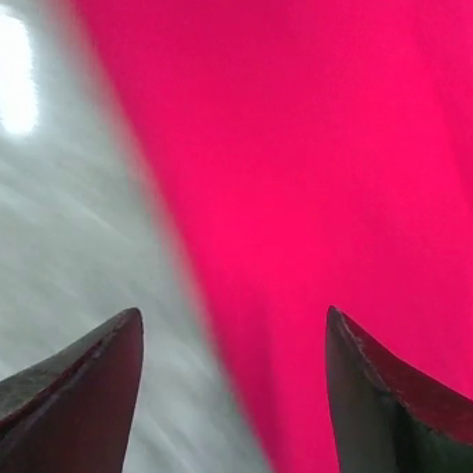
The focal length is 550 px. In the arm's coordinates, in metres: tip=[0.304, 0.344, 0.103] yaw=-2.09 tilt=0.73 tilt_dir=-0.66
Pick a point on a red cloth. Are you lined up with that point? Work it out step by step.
Red cloth: at (415, 126)
Spot straight below the gripper: (216, 269)
Gap right in the image ≈ 0.083 m
Gap up in the image ≈ 0.059 m
Image right, in the arm's axes = (cos(yaw), sin(yaw)) = (cos(-2.09), sin(-2.09)) = (-0.496, -0.868)
Image up, in the arm's axes = (-sin(yaw), cos(yaw)) = (0.868, -0.496)
Move = gap right × image right + gap up × image up = 0.083 × (-0.496, -0.868) + 0.059 × (0.868, -0.496) = (0.010, -0.101) m
Target = tip + move = (0.304, 0.344) + (0.010, -0.101) = (0.314, 0.243) m
Distance to move = √(0.010² + (-0.101)²) = 0.101 m
Lined up (within 0.02 m)? 0.101 ≥ 0.02, so no
